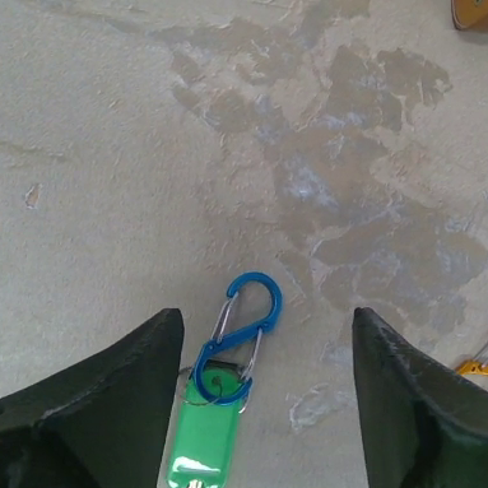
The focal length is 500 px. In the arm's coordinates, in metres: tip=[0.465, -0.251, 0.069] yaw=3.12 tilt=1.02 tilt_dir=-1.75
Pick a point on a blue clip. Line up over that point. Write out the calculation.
Blue clip: at (241, 324)
Spot straight below the gripper: (241, 319)
Error right in the picture ≈ 0.000 m
Error up in the picture ≈ -0.002 m
Picture right, in the arm's axes = (cos(yaw), sin(yaw)) = (cos(3.12), sin(3.12)) = (-1.000, 0.022)
Picture up, in the arm's axes = (-sin(yaw), cos(yaw)) = (-0.022, -1.000)
Move = error right × picture right + error up × picture up = 0.000 × (-1.000, 0.022) + (-0.002) × (-0.022, -1.000) = (0.000, 0.002) m
Target = tip + move = (0.465, -0.251) + (0.000, 0.002) = (0.465, -0.249) m
Distance to move = √(0.000² + 0.002²) = 0.002 m
Already lined up (within 0.02 m)? 0.002 < 0.02, so yes
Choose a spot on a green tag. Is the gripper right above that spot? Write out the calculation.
Green tag: at (199, 461)
Spot straight below the gripper: (241, 319)
Error right in the picture ≈ -0.015 m
Error up in the picture ≈ -0.052 m
Picture right, in the arm's axes = (cos(yaw), sin(yaw)) = (cos(3.12), sin(3.12)) = (-1.000, 0.022)
Picture up, in the arm's axes = (-sin(yaw), cos(yaw)) = (-0.022, -1.000)
Move = error right × picture right + error up × picture up = -0.015 × (-1.000, 0.022) + (-0.052) × (-0.022, -1.000) = (0.016, 0.052) m
Target = tip + move = (0.465, -0.251) + (0.016, 0.052) = (0.481, -0.199) m
Distance to move = √(0.016² + 0.052²) = 0.054 m
Lined up (within 0.02 m)? 0.054 ≥ 0.02, so no
